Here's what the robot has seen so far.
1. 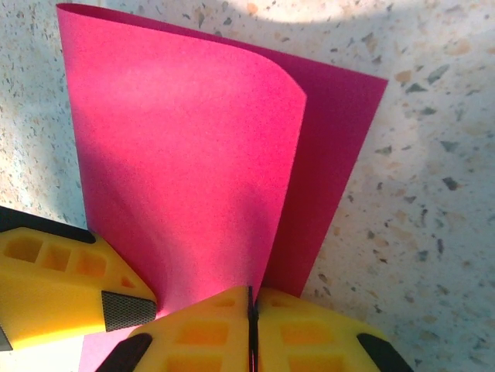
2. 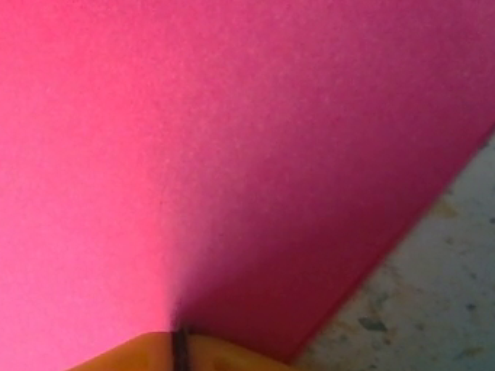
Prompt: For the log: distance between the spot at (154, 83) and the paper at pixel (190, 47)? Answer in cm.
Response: 0.8 centimeters.

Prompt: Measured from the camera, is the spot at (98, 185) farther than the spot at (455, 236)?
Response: Yes.

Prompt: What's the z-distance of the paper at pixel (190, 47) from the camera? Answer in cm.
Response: 7.1 centimeters.

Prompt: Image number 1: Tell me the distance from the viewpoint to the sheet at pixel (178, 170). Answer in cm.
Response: 9.5 centimeters.

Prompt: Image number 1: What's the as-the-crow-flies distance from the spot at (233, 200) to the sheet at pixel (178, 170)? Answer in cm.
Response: 2.1 centimeters.

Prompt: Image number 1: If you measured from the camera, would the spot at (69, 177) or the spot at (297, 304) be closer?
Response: The spot at (297, 304).

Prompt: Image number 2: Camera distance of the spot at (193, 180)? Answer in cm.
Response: 7.9 centimeters.

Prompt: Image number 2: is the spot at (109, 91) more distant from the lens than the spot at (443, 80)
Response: Yes.

